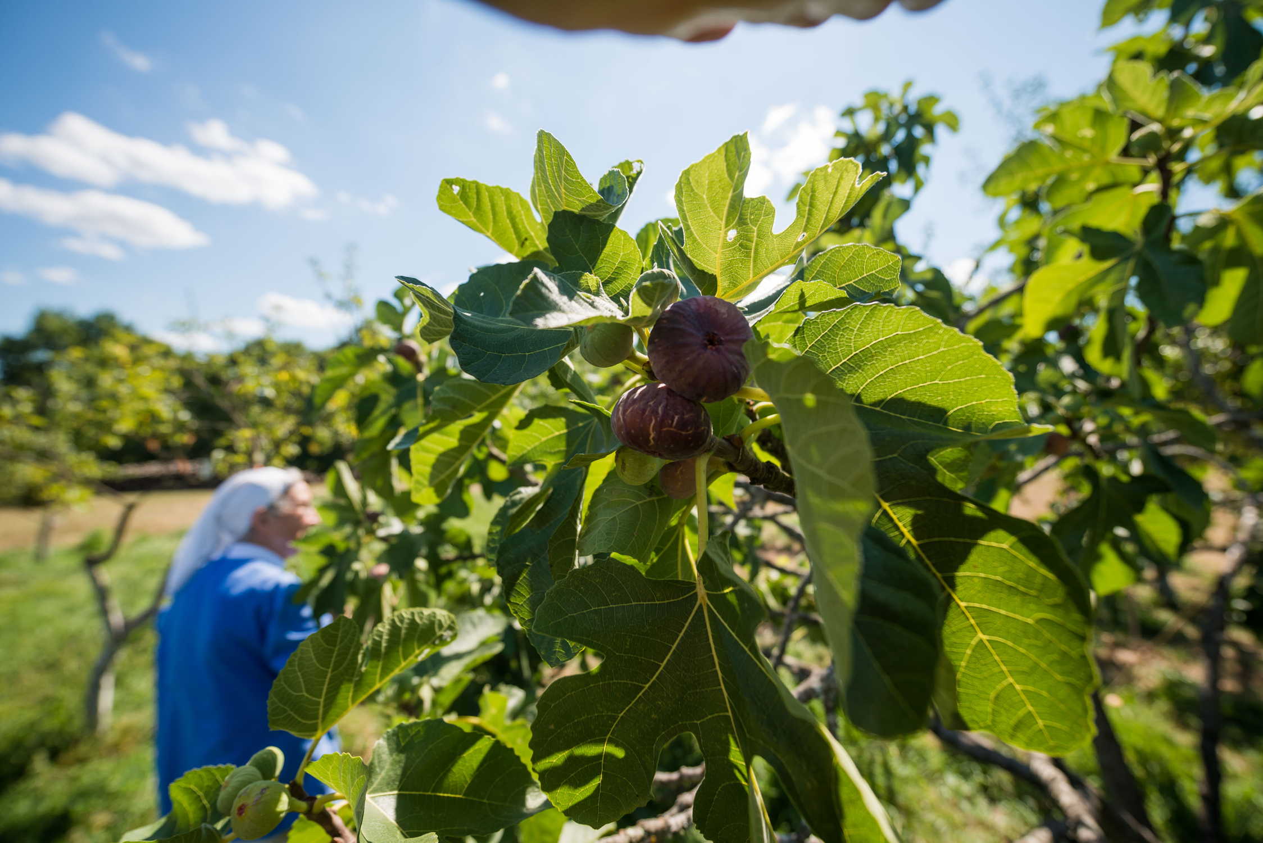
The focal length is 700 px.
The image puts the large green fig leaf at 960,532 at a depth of 32.3 cm.
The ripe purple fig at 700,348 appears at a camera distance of 33.1 cm.
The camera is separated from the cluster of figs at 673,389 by 34.1 cm.
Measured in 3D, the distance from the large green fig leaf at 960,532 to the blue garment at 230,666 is 119.8 cm.
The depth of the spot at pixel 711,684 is 37.3 cm.
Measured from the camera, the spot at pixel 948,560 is 32.6 cm away.
